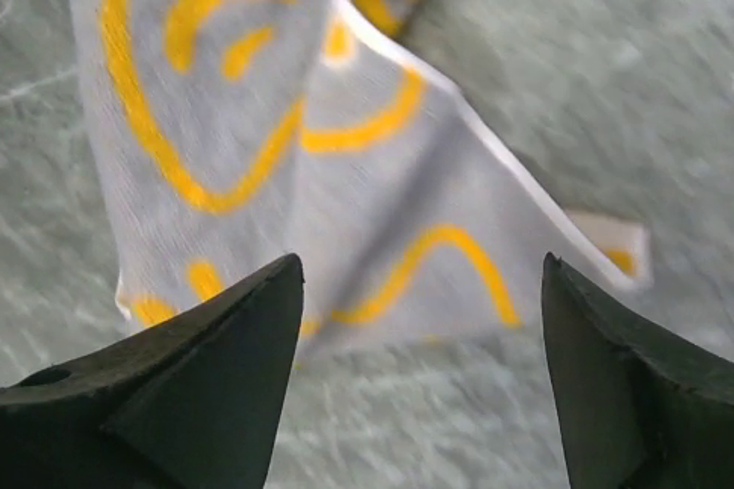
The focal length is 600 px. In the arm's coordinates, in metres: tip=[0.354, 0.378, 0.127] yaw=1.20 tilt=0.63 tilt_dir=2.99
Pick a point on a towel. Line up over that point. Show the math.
Towel: at (265, 123)
Going straight down, the gripper lands at: (469, 175)
Error right in the picture: about -0.086 m
Error up in the picture: about 0.022 m
Picture right, in the arm's axes = (cos(yaw), sin(yaw)) = (cos(1.20), sin(1.20)) = (0.362, 0.932)
Picture up, in the arm's axes = (-sin(yaw), cos(yaw)) = (-0.932, 0.362)
Move = error right * picture right + error up * picture up = -0.086 * (0.362, 0.932) + 0.022 * (-0.932, 0.362) = (-0.052, -0.072) m
Goal = tip + move = (0.354, 0.378) + (-0.052, -0.072) = (0.302, 0.306) m
Distance to move = sqrt((-0.052)^2 + (-0.072)^2) = 0.089 m
Lined up before the move (within 0.02 m)? 0.089 >= 0.02, so no
